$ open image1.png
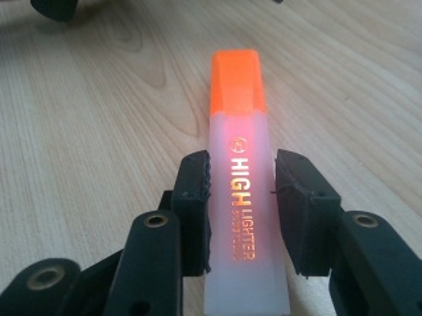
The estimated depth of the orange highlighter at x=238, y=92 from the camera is 0.121 m.
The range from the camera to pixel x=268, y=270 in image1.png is 0.076 m.
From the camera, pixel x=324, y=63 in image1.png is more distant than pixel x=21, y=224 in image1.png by 0.032 m.
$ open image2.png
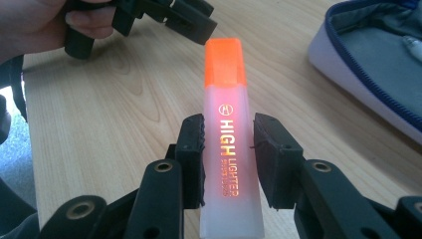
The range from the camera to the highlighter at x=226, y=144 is 0.090 m.
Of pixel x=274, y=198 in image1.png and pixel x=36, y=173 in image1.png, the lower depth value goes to pixel x=274, y=198 in image1.png.
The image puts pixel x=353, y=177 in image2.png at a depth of 0.136 m.
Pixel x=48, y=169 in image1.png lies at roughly 0.136 m from the camera.
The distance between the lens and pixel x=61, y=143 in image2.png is 0.177 m.
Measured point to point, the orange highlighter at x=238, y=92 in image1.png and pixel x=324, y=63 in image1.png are 0.065 m apart.
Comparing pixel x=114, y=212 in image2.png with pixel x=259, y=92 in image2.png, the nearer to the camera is pixel x=114, y=212 in image2.png.
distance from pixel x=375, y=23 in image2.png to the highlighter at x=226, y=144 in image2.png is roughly 0.220 m
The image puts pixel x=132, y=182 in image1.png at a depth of 0.127 m.
